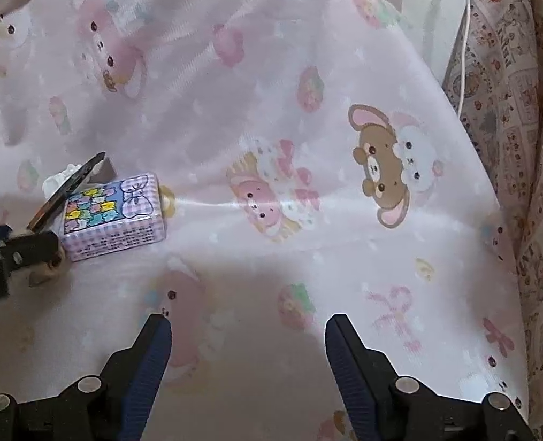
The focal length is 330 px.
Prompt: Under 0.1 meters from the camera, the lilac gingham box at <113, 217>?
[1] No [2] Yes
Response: 1

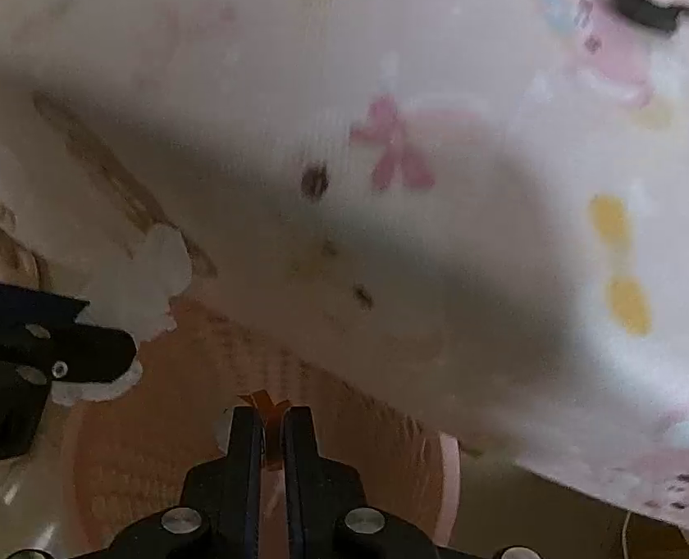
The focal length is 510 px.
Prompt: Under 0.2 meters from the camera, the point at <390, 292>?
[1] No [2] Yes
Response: 2

